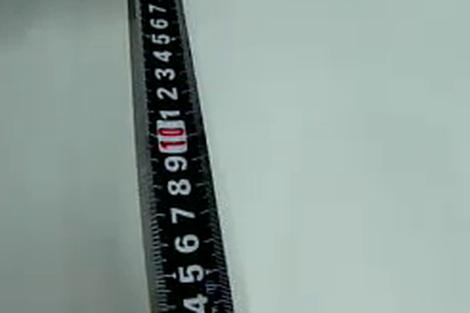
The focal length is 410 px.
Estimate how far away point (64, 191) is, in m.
0.150
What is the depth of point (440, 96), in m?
0.164
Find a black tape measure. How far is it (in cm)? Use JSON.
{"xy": [193, 296], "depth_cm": 11.6}
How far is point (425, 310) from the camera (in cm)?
13.5
